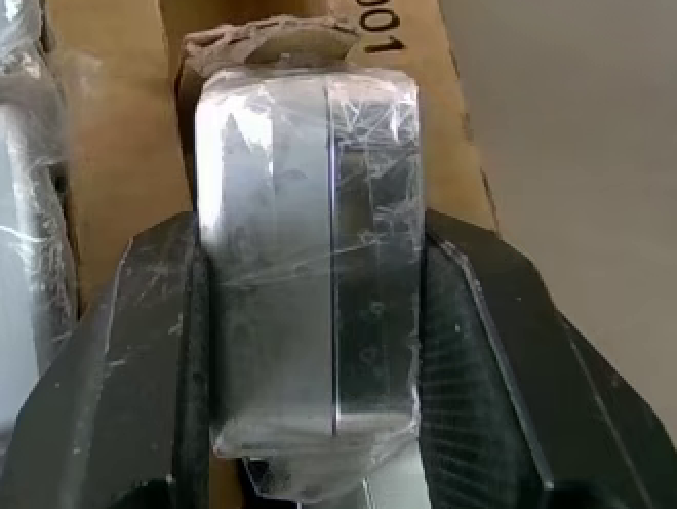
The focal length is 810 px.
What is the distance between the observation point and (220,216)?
8.6 centimetres

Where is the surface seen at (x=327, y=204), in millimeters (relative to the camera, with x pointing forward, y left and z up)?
(86, 1, 5)

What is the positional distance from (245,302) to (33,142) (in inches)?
1.34

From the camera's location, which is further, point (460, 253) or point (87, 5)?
point (87, 5)

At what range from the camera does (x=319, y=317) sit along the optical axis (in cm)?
8.7

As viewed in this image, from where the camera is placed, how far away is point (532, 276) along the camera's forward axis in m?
0.081

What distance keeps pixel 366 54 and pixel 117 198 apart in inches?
1.72

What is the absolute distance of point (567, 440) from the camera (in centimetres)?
6.6

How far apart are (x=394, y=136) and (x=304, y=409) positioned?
3.1 centimetres

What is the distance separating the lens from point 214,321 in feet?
0.285

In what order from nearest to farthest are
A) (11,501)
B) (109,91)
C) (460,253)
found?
(11,501), (460,253), (109,91)

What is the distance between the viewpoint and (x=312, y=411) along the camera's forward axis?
0.293 ft

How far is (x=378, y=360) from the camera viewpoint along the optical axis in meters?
0.089

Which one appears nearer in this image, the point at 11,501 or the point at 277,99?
the point at 11,501

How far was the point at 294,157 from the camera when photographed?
8.6cm

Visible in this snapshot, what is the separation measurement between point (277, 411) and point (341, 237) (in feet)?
0.066

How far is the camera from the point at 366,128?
0.087 meters

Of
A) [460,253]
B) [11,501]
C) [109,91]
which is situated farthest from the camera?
[109,91]

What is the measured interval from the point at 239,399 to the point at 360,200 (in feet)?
0.083

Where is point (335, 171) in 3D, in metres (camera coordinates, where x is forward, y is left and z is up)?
(0.086, 0.000, 0.009)

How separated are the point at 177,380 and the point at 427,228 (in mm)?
36

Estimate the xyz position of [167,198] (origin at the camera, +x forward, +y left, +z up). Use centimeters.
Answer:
(10.8, 2.3, 0.8)

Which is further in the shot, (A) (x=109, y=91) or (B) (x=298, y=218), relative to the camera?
(A) (x=109, y=91)
